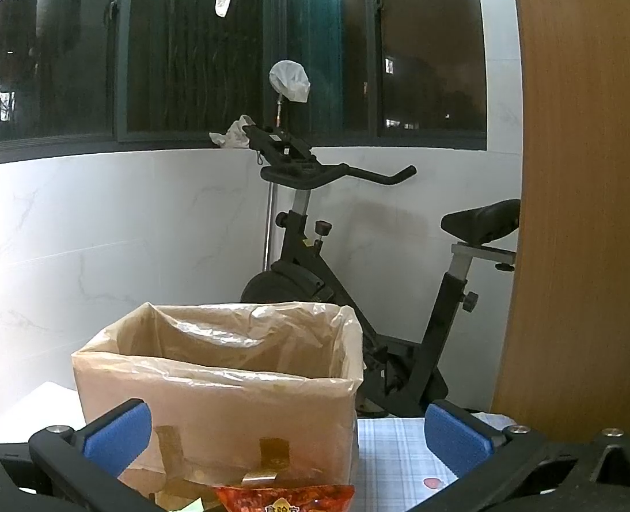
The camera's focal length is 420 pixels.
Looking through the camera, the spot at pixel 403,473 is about 0.53 metres away.
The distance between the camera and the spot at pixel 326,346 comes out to 0.55 metres.
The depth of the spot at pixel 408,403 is 1.22 metres.
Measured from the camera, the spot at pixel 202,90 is 1.63 metres away.
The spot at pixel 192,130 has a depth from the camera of 1.61 metres.
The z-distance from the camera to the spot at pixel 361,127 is 1.66 metres.
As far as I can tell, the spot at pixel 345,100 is 1.72 metres from the camera.
